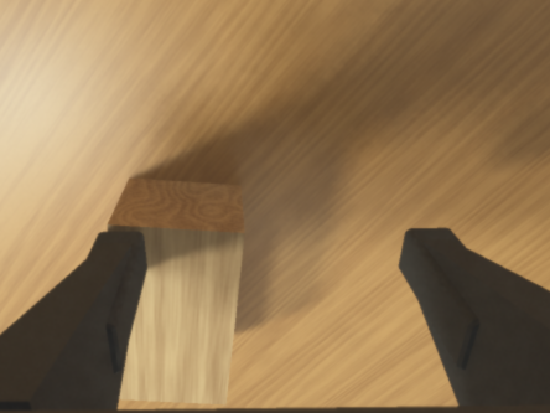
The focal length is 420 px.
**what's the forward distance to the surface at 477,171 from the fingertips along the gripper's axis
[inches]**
Estimated 0.9 inches.

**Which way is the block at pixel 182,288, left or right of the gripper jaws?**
I'm going with left.

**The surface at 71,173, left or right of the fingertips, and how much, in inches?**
Just about 2.0 inches to the left.

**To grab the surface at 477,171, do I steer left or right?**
The answer is right.

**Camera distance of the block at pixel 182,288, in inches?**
Looks like 3.7 inches.

